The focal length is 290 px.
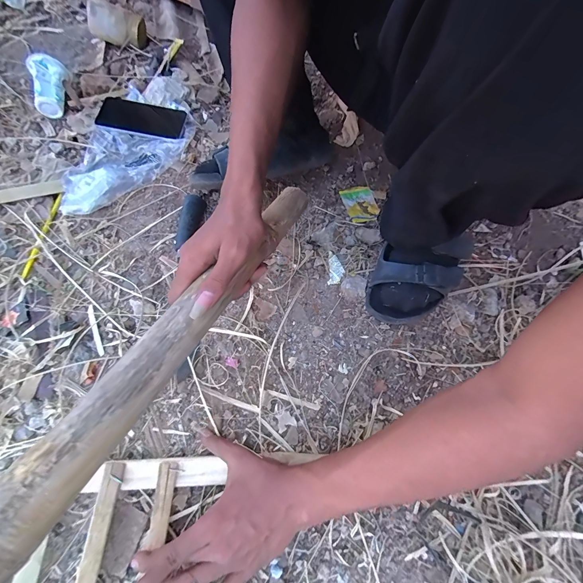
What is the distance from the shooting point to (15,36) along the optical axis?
0.645 meters

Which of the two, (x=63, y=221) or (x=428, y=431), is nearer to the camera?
(x=428, y=431)

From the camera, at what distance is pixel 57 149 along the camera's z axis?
0.558 m

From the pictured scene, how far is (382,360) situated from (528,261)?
30.2 centimetres

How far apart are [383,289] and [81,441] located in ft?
1.213

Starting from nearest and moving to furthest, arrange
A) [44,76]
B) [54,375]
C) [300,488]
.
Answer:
1. [300,488]
2. [54,375]
3. [44,76]

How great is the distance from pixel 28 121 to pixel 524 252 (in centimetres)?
94.8

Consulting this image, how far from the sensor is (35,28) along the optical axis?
68.0 centimetres

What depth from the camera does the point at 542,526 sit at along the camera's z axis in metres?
0.329

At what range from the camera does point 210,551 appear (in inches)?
10.78

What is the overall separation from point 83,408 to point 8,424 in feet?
0.862

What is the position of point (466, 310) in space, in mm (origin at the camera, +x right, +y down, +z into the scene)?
(257, 28, 429)

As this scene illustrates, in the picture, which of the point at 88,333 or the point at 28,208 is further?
the point at 28,208

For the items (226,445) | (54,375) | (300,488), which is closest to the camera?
(300,488)

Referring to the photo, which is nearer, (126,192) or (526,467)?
(526,467)

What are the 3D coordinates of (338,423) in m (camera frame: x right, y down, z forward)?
(0.059, 0.167, 0.370)

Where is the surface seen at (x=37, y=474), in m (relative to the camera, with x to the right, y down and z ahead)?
(-0.148, 0.106, 0.169)

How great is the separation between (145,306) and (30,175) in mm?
360

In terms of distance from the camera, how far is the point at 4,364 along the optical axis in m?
0.386

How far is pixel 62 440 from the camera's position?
0.594 feet

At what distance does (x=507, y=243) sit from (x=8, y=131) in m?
0.928

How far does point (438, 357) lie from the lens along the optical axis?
0.409 meters

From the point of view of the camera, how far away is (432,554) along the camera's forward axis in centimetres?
31.9
